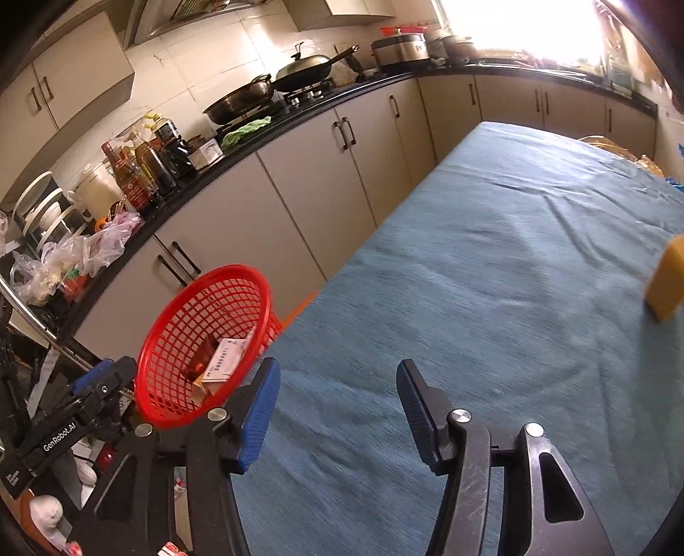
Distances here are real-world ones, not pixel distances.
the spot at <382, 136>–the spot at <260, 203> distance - 71.7 cm
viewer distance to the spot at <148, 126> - 66.5 cm
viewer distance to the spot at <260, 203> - 77.8 cm
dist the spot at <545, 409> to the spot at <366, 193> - 116.1 cm
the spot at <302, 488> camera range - 12.5 cm
